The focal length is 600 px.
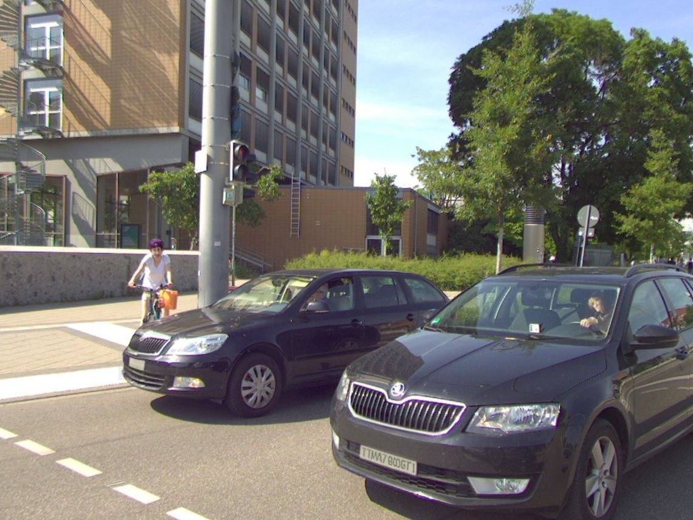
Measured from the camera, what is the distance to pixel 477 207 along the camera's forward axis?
48.4ft

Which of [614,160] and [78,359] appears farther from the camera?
[614,160]

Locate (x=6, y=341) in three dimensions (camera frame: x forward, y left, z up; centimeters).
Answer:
(922, 543, -125)

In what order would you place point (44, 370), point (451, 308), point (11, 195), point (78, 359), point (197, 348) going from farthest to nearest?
point (11, 195) → point (78, 359) → point (44, 370) → point (197, 348) → point (451, 308)

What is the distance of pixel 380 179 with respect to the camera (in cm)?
2852

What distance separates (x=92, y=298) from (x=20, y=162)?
76.7 ft

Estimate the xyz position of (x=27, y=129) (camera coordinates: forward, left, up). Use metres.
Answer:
(31.42, 17.23, 6.79)

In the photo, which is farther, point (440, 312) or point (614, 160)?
point (614, 160)

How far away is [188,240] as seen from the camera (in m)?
35.9

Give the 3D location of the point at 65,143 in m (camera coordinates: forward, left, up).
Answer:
(33.91, 16.30, 6.50)

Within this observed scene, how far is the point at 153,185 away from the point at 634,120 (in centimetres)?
3028

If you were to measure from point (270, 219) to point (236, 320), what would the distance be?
29.5 metres

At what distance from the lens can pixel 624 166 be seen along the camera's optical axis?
42245 millimetres

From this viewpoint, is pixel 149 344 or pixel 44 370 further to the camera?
pixel 44 370

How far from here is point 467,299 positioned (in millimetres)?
5179

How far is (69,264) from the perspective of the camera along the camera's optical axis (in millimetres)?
15268

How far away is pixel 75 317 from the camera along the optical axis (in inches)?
475

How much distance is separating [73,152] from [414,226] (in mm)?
20046

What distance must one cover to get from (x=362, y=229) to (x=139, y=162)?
12950mm

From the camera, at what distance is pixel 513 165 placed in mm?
14357

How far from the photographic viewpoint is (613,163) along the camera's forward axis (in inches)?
1664

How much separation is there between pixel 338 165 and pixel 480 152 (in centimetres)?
5272

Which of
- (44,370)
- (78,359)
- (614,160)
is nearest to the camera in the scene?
(44,370)
